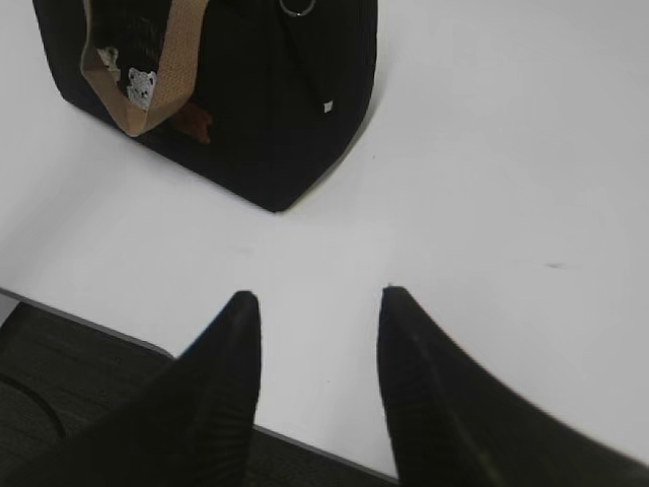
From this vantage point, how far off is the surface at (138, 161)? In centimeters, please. 43.6
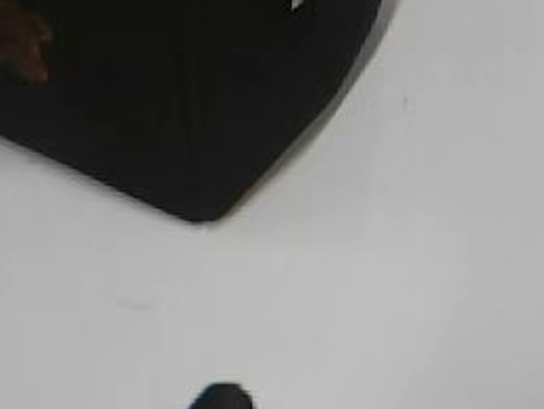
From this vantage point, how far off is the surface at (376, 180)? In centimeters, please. 41.3
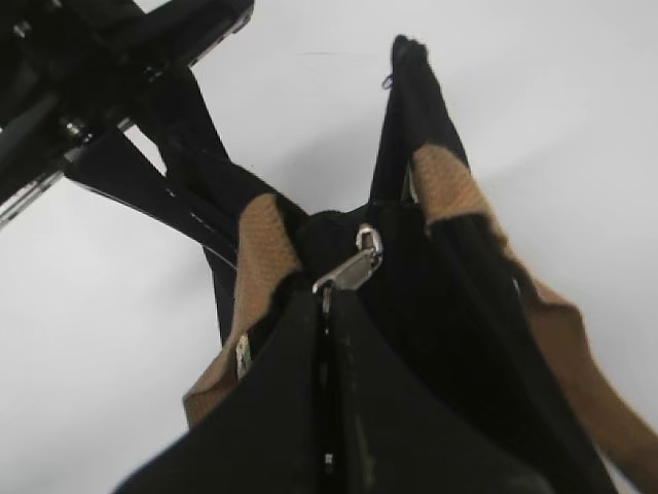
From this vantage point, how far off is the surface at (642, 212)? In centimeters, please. 31.7
